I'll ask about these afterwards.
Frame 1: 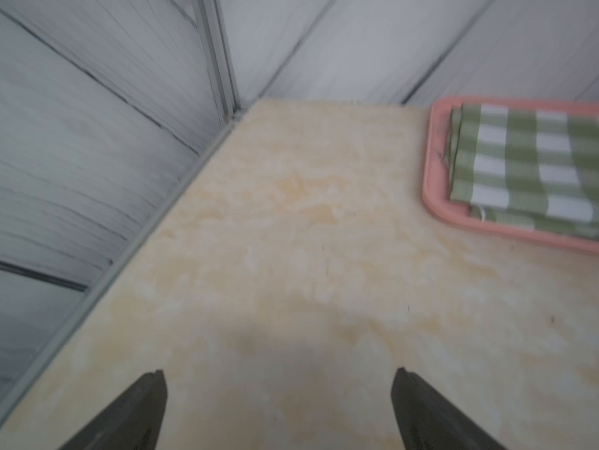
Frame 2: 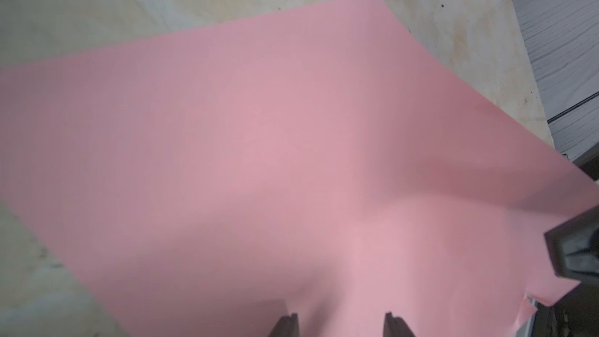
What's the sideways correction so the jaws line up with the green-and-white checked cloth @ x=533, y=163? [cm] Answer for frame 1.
It's 23.8 centimeters to the right.

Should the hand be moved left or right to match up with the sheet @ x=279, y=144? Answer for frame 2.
The sheet @ x=279, y=144? left.

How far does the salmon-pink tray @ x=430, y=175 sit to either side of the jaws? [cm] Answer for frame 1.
Best guess: 15.1 centimeters to the right.

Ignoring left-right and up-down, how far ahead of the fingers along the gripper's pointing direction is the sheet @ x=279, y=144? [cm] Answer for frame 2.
Approximately 3.6 centimeters.

